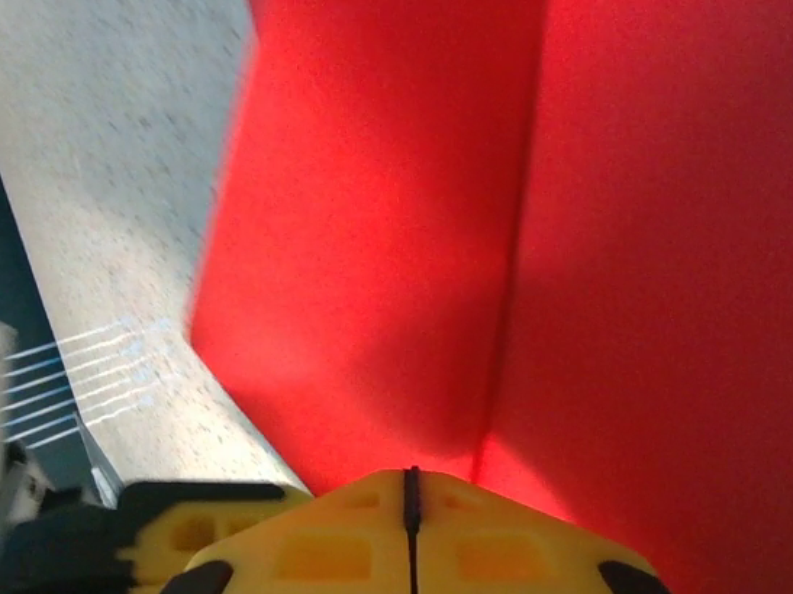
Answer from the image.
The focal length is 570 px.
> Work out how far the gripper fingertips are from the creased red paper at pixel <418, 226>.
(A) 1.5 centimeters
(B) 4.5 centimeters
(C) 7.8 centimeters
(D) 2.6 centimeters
(B)
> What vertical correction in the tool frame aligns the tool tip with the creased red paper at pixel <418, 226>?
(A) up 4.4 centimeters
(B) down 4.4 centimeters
(A)
